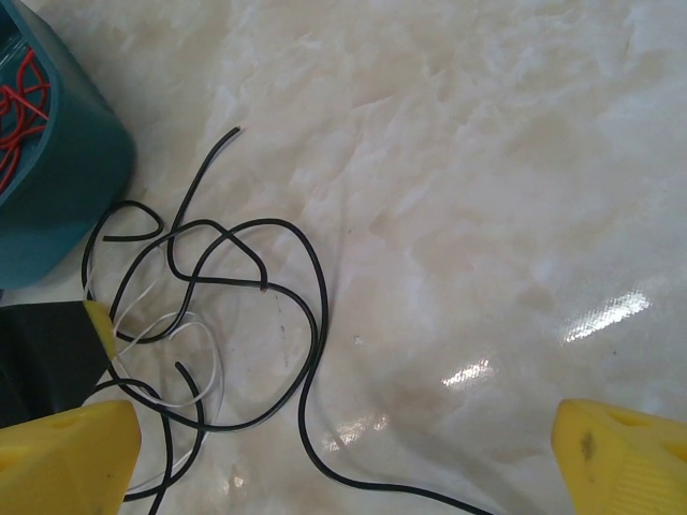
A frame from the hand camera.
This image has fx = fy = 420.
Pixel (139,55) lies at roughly 30.8 centimeters from the camera.
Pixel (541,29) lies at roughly 19.9 centimeters from the camera.
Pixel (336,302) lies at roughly 21.1 centimeters from the camera.
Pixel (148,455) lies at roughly 23.5 centimeters from the camera.
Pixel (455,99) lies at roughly 20.9 centimeters from the camera.
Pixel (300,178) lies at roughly 23.4 centimeters from the camera.
